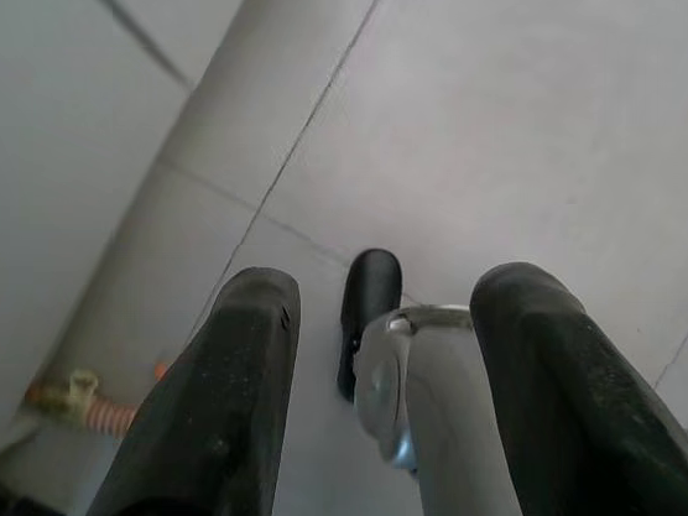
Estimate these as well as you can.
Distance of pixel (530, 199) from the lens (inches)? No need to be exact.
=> about 25 inches
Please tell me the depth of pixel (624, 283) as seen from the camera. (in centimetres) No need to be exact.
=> about 64 centimetres
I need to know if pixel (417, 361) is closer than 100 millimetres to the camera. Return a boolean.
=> false
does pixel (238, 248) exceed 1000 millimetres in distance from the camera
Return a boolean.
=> false
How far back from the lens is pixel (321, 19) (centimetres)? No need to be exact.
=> about 62 centimetres
